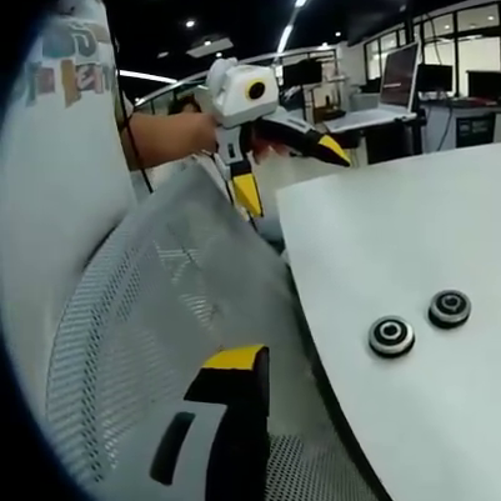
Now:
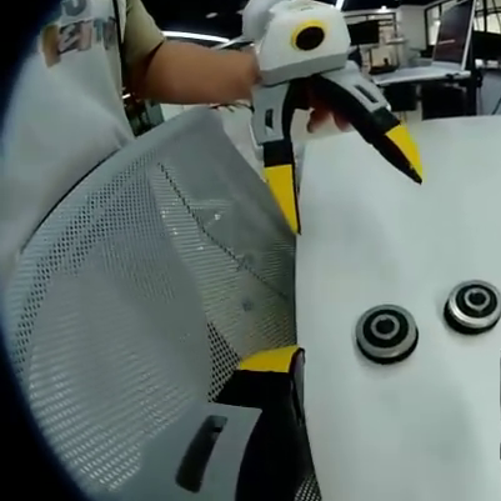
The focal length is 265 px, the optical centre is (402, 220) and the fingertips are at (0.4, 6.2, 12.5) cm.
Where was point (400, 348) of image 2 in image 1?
[403, 345]
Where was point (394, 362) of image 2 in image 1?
[400, 356]
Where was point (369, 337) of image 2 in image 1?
[379, 339]
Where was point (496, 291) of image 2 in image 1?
[464, 295]
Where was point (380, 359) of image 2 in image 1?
[389, 354]
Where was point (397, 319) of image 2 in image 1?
[398, 324]
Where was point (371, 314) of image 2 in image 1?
[378, 323]
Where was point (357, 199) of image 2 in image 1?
[335, 234]
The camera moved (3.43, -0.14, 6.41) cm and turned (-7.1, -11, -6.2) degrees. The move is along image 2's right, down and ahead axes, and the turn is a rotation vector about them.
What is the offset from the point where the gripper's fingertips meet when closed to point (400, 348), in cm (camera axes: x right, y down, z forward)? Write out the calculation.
Same point in image 1: (403, 345)
Lens distortion: noticeable, but triangulation still works here
Without the rotation = (403, 345) rotated by (7.1, 11, 6.2) degrees = (442, 310)
Shift in x = 442 - 400 = 42 px
Pixels from centre = 442 - 402 = 40 px
Depth = (focal length * move right - pixels from centre * move ahead) / shift = (265 * 3.43 - 40 * 6.41) / 42 = (908.95 - 256.4) / 42 = 652.55 / 42 = 15.5 cm
Right of the camera ≈ -0.2 cm
Down from the camera ≈ 8.2 cm
From the fingertips = (right, down, depth) - fingertips = (-0.2, 8.2, 15.5) - (0.4, 6.2, 12.5) = (-0.6, 2.0, 3.0) cm
Between the fingers? no
